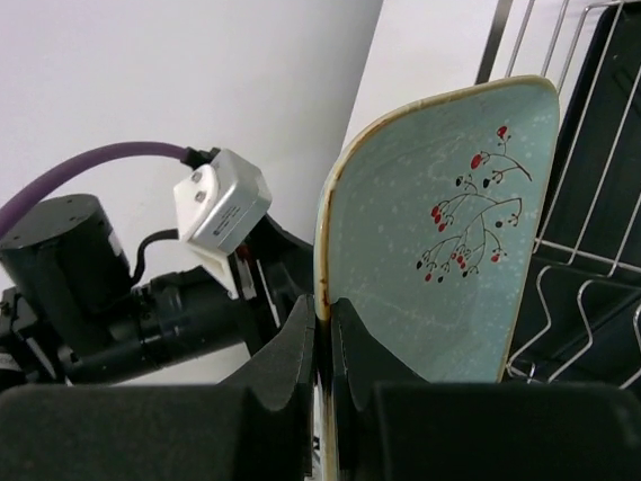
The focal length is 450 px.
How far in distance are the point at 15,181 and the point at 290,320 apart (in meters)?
0.59

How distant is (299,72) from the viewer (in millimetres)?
717

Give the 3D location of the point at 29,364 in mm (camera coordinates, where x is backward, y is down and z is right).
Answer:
(-253, 70, -165)

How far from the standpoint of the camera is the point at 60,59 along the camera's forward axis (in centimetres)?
55.2

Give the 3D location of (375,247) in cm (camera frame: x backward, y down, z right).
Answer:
(-14.9, 0.2, 1.9)

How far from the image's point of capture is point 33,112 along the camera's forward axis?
55.3 cm

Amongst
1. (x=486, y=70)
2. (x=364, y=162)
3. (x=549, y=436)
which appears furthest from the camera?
(x=486, y=70)

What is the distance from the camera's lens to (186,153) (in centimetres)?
24.7

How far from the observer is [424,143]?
145mm

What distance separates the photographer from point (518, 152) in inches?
6.74

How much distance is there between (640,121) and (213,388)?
1.316 feet

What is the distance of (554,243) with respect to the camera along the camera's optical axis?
1.223ft

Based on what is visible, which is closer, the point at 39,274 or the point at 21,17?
the point at 39,274

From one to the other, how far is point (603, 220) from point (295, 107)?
0.51m

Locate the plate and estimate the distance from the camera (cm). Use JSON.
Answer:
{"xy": [448, 246], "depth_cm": 17.5}

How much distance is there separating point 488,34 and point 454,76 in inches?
2.21

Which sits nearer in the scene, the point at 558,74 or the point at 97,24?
the point at 558,74

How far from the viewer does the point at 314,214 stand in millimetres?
811
